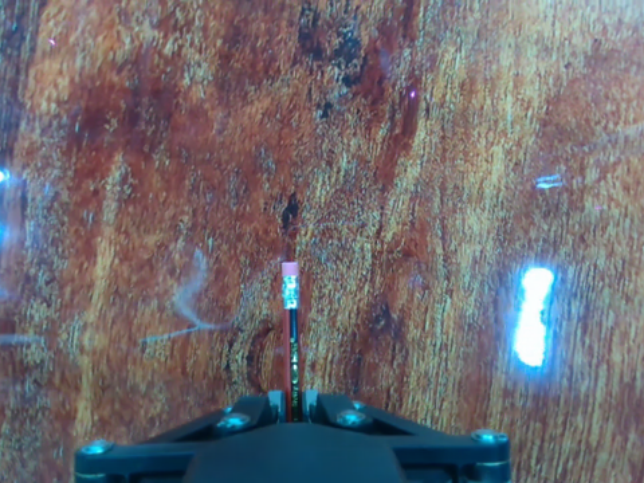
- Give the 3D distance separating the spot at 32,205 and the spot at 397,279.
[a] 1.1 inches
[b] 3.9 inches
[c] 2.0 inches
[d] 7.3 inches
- d
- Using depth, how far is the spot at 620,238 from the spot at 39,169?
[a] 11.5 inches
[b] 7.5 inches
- a
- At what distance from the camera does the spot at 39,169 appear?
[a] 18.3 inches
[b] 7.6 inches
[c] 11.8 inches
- c
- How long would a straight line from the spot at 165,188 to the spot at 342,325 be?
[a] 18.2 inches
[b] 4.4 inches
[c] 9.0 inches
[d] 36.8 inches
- b
